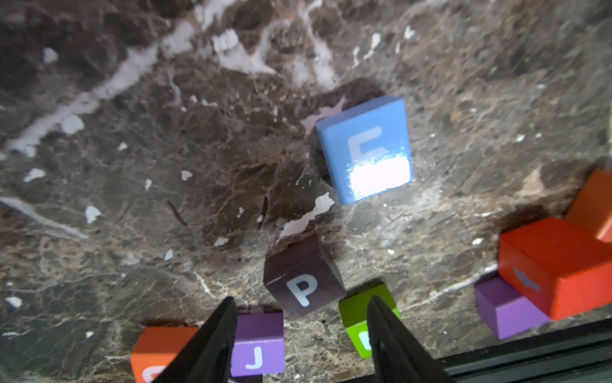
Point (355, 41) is 0.0 centimetres above the table.
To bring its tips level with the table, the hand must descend 1.9 centimetres.
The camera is 8.7 centimetres above the table.
